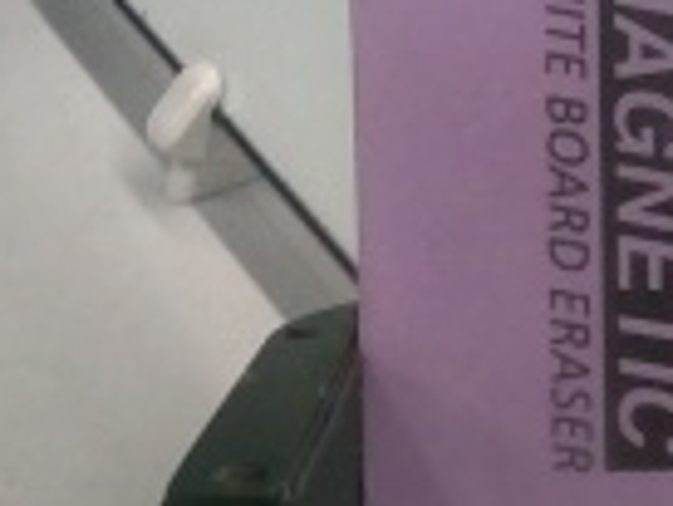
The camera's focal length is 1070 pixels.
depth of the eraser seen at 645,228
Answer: 8.6 cm
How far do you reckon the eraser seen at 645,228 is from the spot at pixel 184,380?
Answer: 16.9 cm
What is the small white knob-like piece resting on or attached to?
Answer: The grey strip
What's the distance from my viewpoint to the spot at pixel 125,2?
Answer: 28.8 cm
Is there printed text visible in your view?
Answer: Yes, there is.
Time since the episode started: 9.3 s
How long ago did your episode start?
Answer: The episode started 9.3 s ago.
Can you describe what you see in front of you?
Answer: A purple object printed with whiteboard eraser lettering fills the right side of the view. To its left, a grey strip with a dark edge runs diagonally across a pale surface, with a small white knob-like piece on it. A dark, angular part comes in from the bottom edge.
